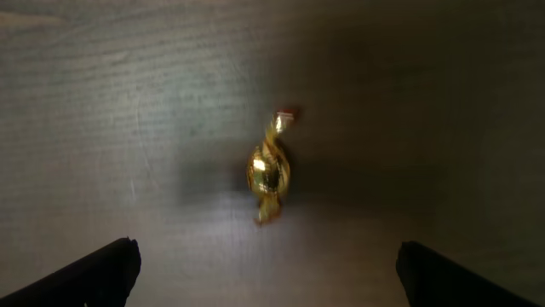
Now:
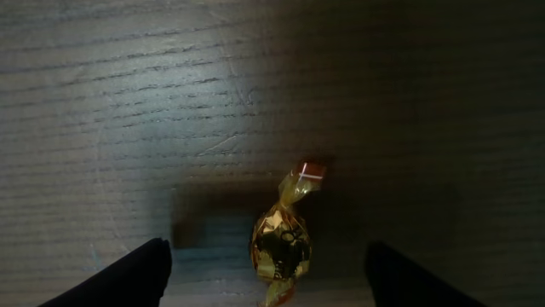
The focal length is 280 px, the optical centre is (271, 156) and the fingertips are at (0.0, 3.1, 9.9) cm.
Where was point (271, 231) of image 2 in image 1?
[260, 158]
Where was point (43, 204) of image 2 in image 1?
[98, 151]
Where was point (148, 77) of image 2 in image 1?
[173, 56]
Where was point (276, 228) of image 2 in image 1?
[263, 157]
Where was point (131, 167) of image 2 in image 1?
[161, 122]
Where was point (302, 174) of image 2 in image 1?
[279, 114]
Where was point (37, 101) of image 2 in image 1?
[97, 76]
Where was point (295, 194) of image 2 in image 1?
[276, 132]
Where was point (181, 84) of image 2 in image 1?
[196, 61]
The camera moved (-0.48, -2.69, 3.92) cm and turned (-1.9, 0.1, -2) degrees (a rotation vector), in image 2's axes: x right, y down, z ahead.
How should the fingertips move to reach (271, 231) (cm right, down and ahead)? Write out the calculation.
Same point in image 1: (260, 158)
Lens distortion: small
Corrected for the turn = (260, 158) rotated by (1.9, -0.1, 2) degrees = (260, 148)
Parallax in y = 148 - 231 = -83 px
Pixels from centre = 148 - 156 = -8 px
Depth = (focal length · move down - pixels from centre · move ahead) / parallax = (280 · (-2.69) - (-8) · 3.92) / (-83) = (-753.2 - (-31.36)) / (-83) = -721.84 / (-83) = 8.7 cm
Right of the camera = (x - centre x) · depth / focal length = (271 - 271) · 8.7 / 280 = 0.0 cm
Down from the camera = (y - centre y) · depth / focal length = (231 - 156) · 8.7 / 280 = 2.3 cm
From the fingertips = (right, down, depth) - fingertips = (0.0, 2.3, 8.7) - (0.0, 3.1, 9.9) = (0.0, -0.8, -1.2) cm
Is that point where the fingertips would close? maybe
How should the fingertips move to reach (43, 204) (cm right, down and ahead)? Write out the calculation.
Same point in image 1: (98, 151)
Lens distortion: small
Corrected for the turn = (98, 151) rotated by (1.9, -0.1, 2) degrees = (98, 136)
Parallax in y = 136 - 204 = -68 px
Pixels from centre = 136 - 156 = -20 px
Depth = (focal length · move down - pixels from centre · move ahead) / parallax = (280 · (-2.69) - (-20) · 3.92) / (-68) = (-753.2 - (-78.4)) / (-68) = -674.8 / (-68) = 9.9 cm
Right of the camera = (x - centre x) · depth / focal length = (43 - 271) · 9.9 / 280 = -8.1 cm
Down from the camera = (y - centre y) · depth / focal length = (204 - 156) · 9.9 / 280 = 1.7 cm
From the fingertips = (right, down, depth) - fingertips = (-8.1, 1.7, 9.9) - (0.0, 3.1, 9.9) = (-8.1, -1.4, 0.0) cm
Is that point where the fingertips would close? no
